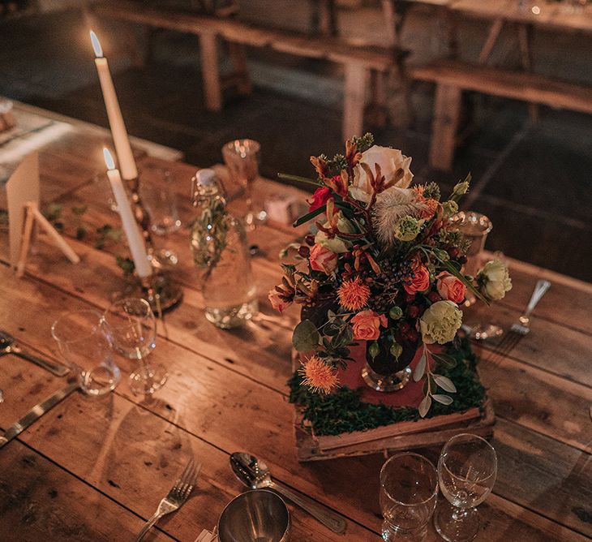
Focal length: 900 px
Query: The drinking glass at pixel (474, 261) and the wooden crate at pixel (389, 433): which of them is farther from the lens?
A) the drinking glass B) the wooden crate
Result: A) the drinking glass
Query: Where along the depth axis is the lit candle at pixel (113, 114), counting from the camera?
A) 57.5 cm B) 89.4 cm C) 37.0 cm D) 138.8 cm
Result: D) 138.8 cm
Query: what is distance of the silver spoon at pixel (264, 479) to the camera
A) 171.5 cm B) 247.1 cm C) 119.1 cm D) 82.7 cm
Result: C) 119.1 cm
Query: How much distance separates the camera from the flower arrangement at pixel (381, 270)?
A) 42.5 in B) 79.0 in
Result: A) 42.5 in
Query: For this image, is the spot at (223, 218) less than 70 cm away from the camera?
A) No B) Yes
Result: A) No
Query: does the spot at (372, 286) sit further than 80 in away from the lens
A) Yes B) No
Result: B) No
